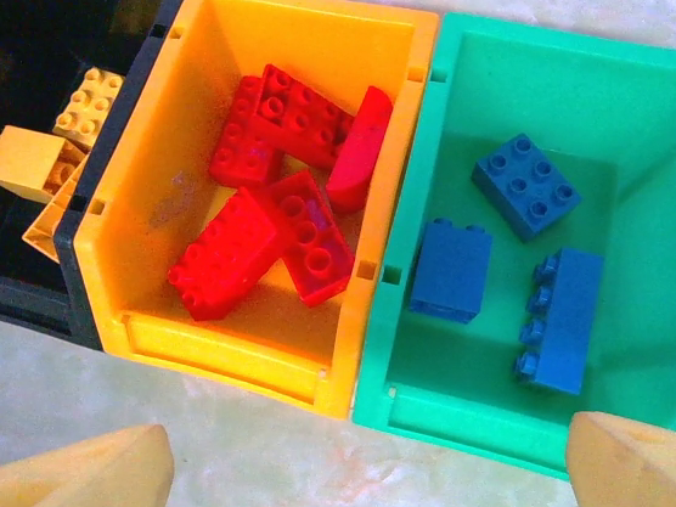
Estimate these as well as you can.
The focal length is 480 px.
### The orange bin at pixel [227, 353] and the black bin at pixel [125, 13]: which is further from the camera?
The black bin, I'd say.

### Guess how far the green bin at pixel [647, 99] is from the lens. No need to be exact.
20 centimetres from the camera.

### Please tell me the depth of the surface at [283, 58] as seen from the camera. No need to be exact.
25 centimetres.

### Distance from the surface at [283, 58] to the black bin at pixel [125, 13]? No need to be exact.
They're about 9 centimetres apart.

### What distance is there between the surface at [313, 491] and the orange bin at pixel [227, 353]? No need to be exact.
I get 8 centimetres.

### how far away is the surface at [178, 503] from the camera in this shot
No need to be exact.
Somewhere near 23 centimetres.

